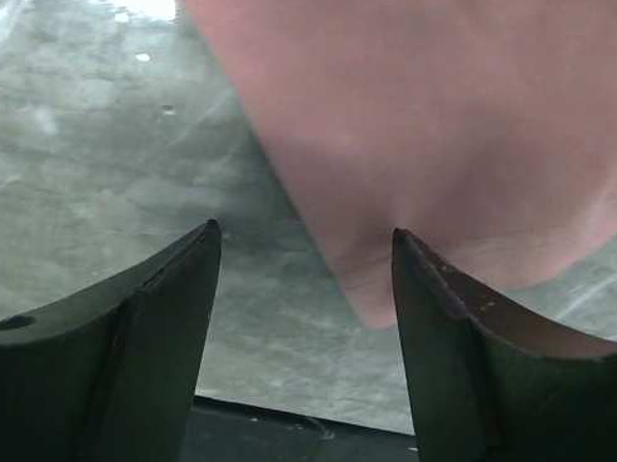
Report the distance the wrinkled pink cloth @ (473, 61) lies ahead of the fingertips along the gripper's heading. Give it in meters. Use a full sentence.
In the pointing direction, the distance still to close between the jaws and the wrinkled pink cloth @ (473, 61) is 0.026 meters.
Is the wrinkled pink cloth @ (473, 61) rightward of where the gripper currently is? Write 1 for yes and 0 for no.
1
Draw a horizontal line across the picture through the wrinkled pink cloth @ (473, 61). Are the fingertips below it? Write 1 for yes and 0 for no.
1.
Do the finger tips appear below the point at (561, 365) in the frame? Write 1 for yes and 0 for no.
0.
